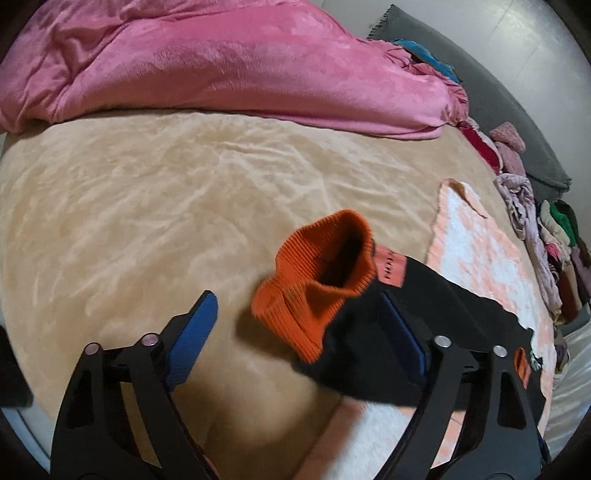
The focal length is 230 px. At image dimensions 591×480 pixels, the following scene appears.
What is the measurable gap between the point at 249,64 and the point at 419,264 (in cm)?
27.1

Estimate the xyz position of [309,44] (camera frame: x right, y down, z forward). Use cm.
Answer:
(1.9, -25.1, 22.1)

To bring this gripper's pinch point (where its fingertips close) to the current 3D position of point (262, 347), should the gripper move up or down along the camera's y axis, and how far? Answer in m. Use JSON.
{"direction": "down", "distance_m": 0.032}

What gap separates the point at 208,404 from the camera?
3.56 inches

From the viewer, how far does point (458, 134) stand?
3.188ft

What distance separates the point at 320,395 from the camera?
11.5 cm

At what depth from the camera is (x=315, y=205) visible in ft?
0.674

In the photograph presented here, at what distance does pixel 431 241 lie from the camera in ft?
0.799

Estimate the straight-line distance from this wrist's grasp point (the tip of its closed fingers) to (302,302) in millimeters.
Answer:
25

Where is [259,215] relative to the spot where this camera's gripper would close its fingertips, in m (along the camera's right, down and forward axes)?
(-0.028, -0.051, 0.046)

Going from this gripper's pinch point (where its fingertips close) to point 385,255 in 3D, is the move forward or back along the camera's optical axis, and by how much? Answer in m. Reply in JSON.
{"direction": "forward", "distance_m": 0.051}

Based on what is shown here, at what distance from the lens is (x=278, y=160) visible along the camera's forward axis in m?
0.222

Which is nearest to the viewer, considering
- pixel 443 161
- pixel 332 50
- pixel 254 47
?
pixel 254 47

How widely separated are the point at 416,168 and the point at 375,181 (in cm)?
16.3

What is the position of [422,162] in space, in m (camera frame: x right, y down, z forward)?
(0.257, -0.147, 0.393)

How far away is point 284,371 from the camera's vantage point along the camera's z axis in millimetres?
118

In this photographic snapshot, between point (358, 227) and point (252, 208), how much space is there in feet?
0.316

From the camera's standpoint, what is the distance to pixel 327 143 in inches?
10.85

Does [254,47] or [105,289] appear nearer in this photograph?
[105,289]

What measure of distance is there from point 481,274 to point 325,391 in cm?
31.4

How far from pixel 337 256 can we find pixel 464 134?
164.7 centimetres

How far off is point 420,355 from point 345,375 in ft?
0.261

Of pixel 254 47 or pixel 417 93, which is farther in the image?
pixel 417 93

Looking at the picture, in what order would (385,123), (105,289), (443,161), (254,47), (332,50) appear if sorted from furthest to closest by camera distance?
(443,161) > (385,123) > (332,50) > (254,47) > (105,289)

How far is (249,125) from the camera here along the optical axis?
0.241 m

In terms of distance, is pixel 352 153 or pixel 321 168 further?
pixel 352 153

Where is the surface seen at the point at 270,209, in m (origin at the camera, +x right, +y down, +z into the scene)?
(-0.020, -0.021, 0.183)
